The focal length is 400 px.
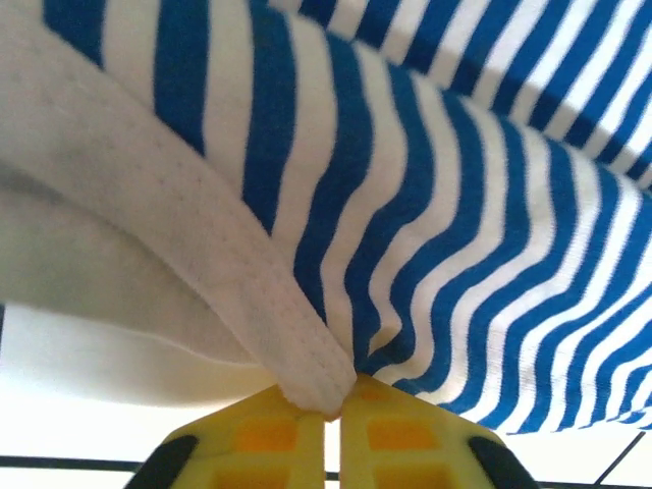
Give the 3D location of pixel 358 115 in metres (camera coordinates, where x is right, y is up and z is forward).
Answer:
(0.006, 0.022, 0.066)

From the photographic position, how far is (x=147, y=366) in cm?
8.5

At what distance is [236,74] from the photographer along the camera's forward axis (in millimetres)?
61

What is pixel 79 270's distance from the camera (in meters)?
0.072

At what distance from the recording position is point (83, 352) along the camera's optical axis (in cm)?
8.0

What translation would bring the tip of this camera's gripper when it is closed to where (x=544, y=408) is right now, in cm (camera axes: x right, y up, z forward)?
(6.0, -1.1, 1.8)

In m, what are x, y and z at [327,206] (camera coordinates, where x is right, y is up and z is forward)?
(0.001, 0.007, 0.074)

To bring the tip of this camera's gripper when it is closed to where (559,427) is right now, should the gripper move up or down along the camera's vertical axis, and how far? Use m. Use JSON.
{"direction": "down", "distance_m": 0.019}

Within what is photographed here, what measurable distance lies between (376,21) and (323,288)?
0.161 feet

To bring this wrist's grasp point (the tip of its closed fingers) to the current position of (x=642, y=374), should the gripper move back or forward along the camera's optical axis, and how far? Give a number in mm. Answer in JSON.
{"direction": "forward", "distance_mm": 22}

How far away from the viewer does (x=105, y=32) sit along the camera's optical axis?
56 millimetres

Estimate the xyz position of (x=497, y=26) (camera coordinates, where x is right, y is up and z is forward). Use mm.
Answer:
(30, 38, 69)

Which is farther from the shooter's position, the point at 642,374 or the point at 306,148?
the point at 642,374

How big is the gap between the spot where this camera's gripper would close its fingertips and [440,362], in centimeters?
2.8

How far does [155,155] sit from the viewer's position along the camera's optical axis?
0.062 metres

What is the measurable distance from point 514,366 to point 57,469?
11.4 centimetres

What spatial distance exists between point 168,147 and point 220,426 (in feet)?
0.153

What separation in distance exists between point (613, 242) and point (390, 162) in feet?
0.188

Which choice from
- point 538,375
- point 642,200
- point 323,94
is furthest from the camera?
point 538,375

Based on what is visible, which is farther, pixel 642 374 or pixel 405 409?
pixel 642 374

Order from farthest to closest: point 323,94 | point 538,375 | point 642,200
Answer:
point 538,375
point 642,200
point 323,94

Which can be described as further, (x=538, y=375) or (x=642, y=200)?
(x=538, y=375)

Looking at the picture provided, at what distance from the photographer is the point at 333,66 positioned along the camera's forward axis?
0.207 feet

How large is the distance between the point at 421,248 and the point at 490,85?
0.033 m

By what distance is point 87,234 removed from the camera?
0.069 metres

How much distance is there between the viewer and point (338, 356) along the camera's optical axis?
8.2 centimetres
